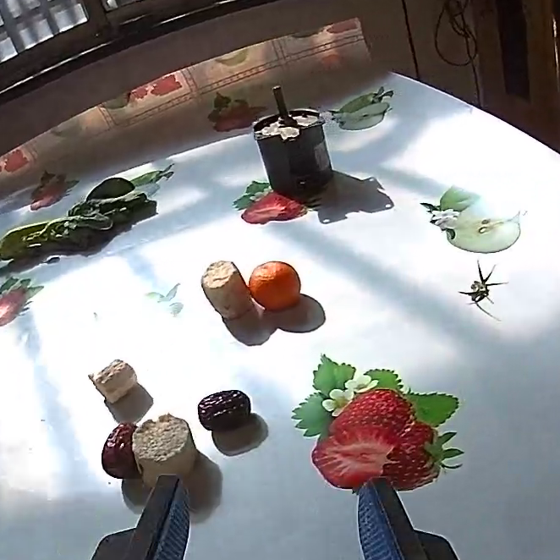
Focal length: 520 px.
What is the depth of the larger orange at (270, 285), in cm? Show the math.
Real size ~ 3.1 cm
Edges: (249, 285), (300, 285)
Size in the image = 300 - 249 = 51 px
Depth = focal length * real size / size in the image = 520 * 3.1 / 51 = 31.6 cm
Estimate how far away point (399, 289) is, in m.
0.310
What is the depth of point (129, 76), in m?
1.140
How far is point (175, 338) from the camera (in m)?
0.335
